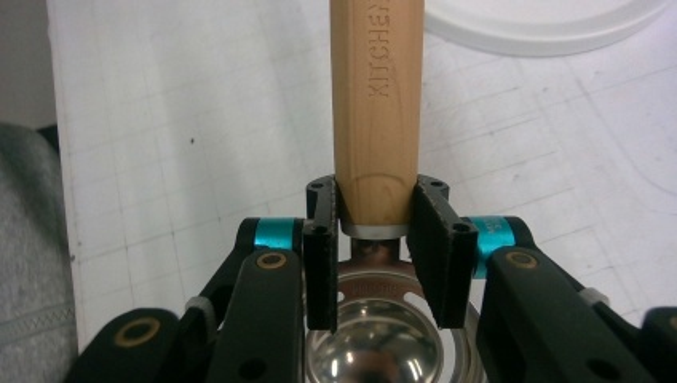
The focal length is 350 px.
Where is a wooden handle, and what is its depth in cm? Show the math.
Location: (376, 120)
Edges: (334, 119), (419, 119)
Size in the image = 419 - 334 = 85 px
True size ≈ 2.3 cm
Distance from the camera = focal length · true size / size in the image = 350 · 2.3 / 85 = 9.5 cm
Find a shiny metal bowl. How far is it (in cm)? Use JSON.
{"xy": [376, 342], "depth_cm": 8.5}
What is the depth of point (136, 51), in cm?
20.1
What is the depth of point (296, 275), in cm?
6.3
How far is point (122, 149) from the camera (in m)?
0.184
